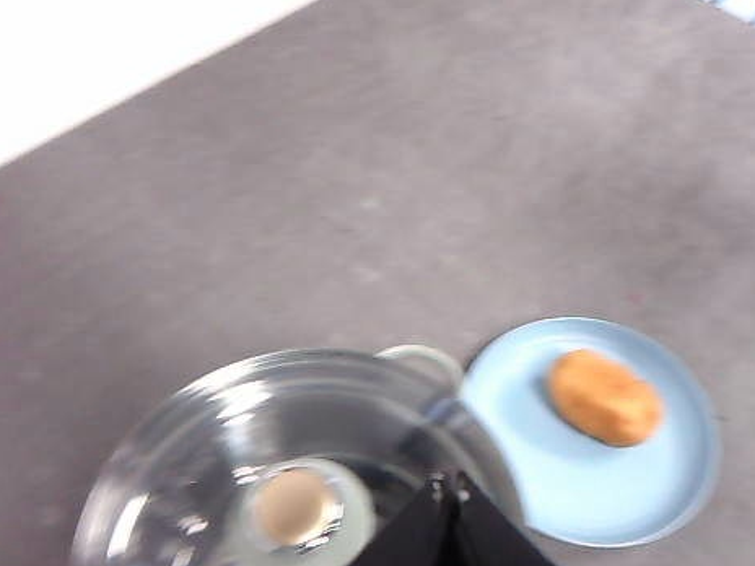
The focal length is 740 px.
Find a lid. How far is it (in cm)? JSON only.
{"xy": [179, 511], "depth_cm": 43.0}
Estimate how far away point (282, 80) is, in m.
0.814
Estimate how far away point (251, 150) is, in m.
0.754
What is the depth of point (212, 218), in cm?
70.4
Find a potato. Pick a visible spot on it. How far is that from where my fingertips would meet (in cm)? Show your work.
Where the fingertips would meet: at (449, 496), depth ~ 13.3 cm
Potato: at (604, 397), depth ~ 56.7 cm
Forward = object depth - fingertip depth = 56.7 - 13.3 = 43.4 cm
Right of the fingertips ~ 11.9 cm
Down from the fingertips ~ 1.2 cm
Distance = sqrt(forward**2 + right**2 + down**2) = sqrt(43.4**2 + 11.9**2 + 1.2**2) = 45.0 cm
